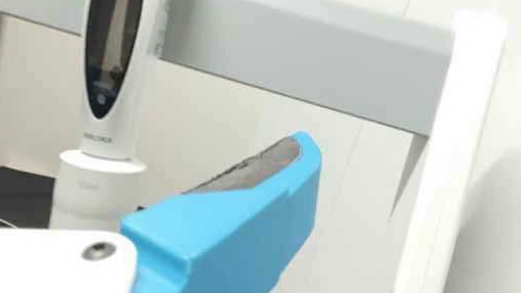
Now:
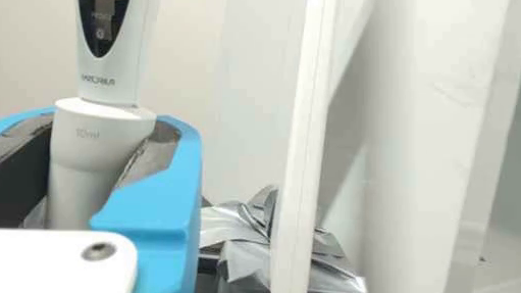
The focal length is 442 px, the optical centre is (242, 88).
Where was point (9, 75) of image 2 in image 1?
[31, 72]
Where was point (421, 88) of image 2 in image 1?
out of view
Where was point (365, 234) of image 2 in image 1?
out of view
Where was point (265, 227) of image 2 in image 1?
out of view
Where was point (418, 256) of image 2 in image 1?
out of view
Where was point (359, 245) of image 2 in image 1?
out of view
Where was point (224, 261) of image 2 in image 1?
out of view
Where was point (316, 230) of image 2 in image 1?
out of view
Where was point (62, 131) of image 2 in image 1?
moved
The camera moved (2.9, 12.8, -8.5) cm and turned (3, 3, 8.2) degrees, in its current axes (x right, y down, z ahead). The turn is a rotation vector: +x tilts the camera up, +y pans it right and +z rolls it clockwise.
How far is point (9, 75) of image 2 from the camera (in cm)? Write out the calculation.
In image 1: (31, 72)
Lens distortion: small
With the camera's turn undone = (31, 72) rotated by (-3, -3, -8.2) degrees = (3, 128)
Shift in y = 128 - 75 = 53 px
Pixels from centre = 128 - 88 = 40 px
Depth = (focal length * move down - pixels from centre * move ahead) / shift = (442 * 12.8 - 40 * (-8.5)) / 53 = (5657.6 - (-340)) / 53 = 5997.6 / 53 = 113.2 cm
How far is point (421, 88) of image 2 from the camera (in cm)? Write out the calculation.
In image 1: out of view, so can't triangulate
Depth ~ 30.4 cm
